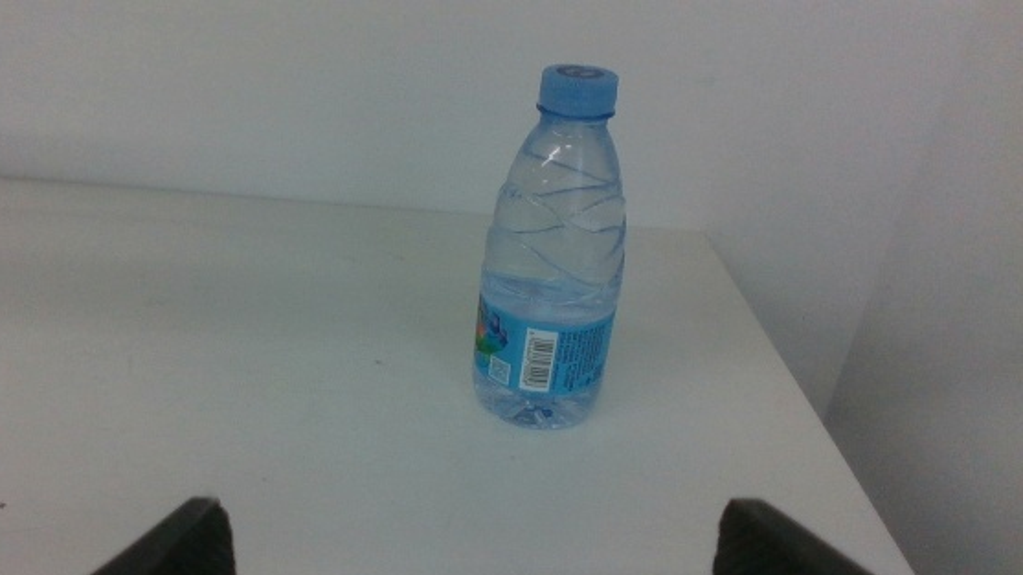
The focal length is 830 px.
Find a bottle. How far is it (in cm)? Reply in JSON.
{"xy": [551, 272], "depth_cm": 37.3}
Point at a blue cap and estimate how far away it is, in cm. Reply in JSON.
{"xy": [579, 85], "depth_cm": 34.7}
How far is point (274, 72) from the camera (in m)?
0.594
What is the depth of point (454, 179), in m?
0.633
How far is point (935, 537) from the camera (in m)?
0.566
